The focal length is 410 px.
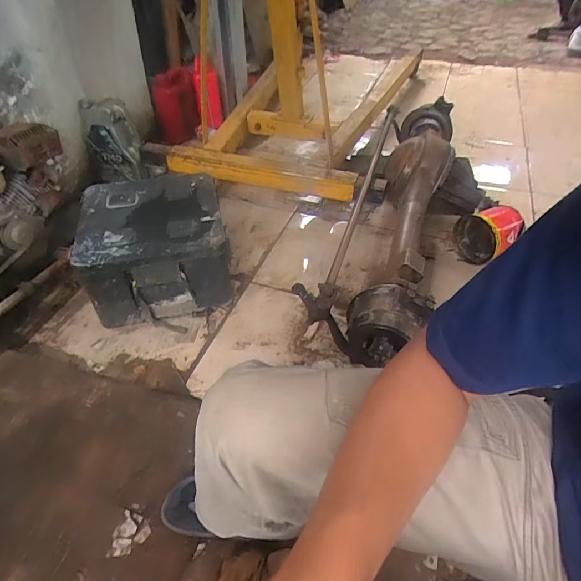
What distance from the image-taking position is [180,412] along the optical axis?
35.35 inches

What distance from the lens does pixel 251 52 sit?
1.878 metres

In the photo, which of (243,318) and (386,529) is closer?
(386,529)

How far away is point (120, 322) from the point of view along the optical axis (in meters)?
1.086

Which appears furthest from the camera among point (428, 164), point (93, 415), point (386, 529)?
point (428, 164)

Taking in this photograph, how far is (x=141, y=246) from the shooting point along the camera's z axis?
97.9 cm

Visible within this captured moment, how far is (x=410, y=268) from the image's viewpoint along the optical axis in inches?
38.07

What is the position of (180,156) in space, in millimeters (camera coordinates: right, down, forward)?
(-380, -464, 1401)

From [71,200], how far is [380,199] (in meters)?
1.085

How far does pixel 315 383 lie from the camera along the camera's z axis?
0.366 metres

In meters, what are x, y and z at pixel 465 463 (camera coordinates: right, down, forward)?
(0.149, 0.146, 0.344)

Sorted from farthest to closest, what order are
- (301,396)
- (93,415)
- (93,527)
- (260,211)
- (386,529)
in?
(260,211)
(93,415)
(93,527)
(301,396)
(386,529)

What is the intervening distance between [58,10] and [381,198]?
111.3cm

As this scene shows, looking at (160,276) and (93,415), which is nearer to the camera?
(93,415)

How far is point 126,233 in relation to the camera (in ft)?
3.285

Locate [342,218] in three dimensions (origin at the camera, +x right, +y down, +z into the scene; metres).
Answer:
(0.194, -0.271, 1.522)

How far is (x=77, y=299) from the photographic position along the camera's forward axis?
1158mm

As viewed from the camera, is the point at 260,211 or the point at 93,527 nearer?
the point at 93,527

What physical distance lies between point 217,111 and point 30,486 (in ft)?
5.142

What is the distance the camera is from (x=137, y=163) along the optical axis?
57.80 inches

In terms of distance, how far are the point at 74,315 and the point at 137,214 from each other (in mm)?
336

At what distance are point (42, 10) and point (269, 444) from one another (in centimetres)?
139.2

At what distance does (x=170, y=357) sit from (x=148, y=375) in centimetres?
6.9
